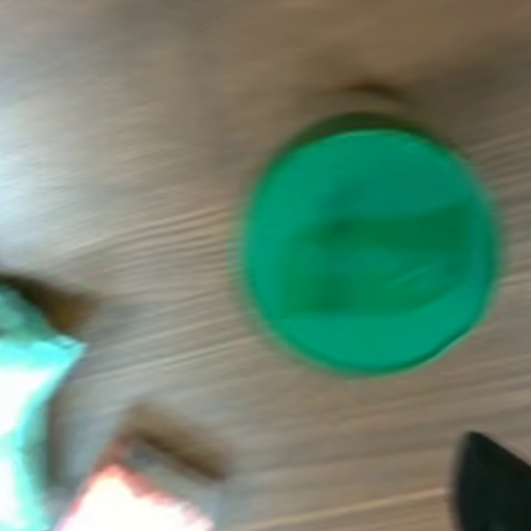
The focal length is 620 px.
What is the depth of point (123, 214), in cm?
25.3
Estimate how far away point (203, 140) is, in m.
0.237
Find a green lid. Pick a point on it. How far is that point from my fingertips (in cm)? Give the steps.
Where the fingertips would meet: at (218, 461), depth ≈ 9.5 cm
Green lid: at (371, 237), depth ≈ 15.1 cm
Ahead = object depth - fingertip depth = 15.1 - 9.5 = 5.6 cm
Right of the fingertips ≈ 3.7 cm
Down from the fingertips ≈ -3.4 cm
Distance = √(ahead² + right² + down²) = √(5.6² + 3.7² + (-3.4)²) = 7.5 cm
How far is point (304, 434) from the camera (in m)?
0.272
